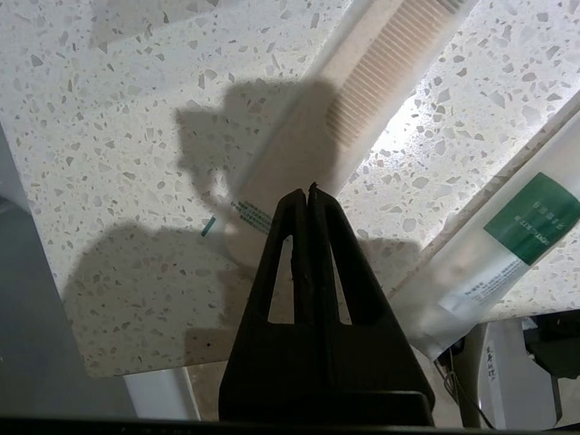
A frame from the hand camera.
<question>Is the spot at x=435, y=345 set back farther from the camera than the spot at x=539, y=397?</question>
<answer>No.</answer>
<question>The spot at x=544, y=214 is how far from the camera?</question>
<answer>From the viewpoint of this photo, the spot at x=544, y=214 is 14.3 cm away.</answer>
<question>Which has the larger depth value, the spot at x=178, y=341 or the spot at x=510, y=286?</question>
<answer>Between the spot at x=178, y=341 and the spot at x=510, y=286, the more distant from the lens is the spot at x=178, y=341.</answer>
